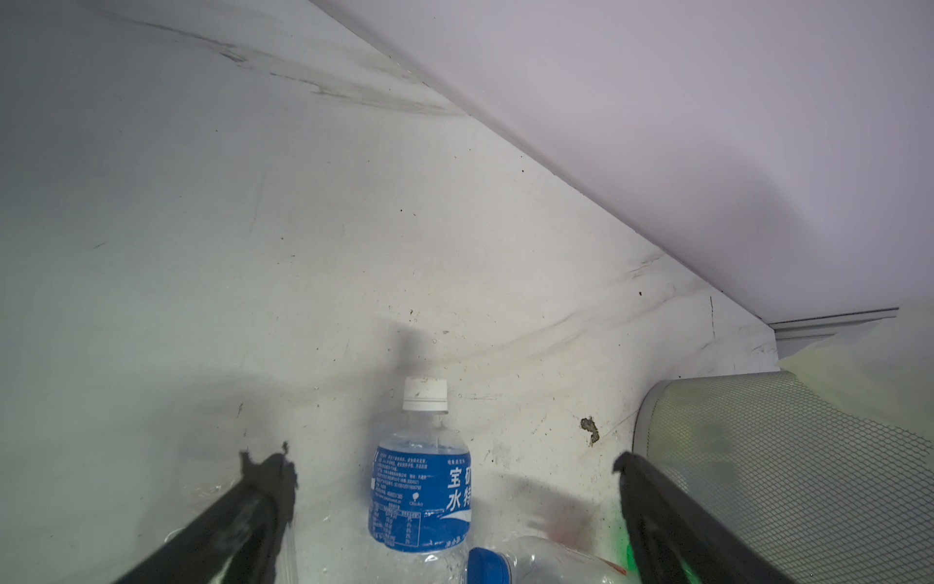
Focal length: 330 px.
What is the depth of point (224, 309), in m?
0.205
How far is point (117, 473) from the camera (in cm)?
16.8
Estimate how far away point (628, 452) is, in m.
0.372
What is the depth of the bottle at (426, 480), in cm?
20.1
